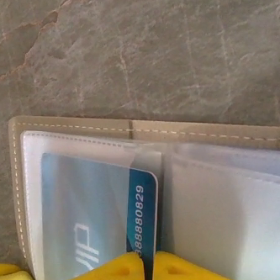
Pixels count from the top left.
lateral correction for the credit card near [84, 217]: left
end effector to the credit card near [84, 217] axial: 0.02 metres
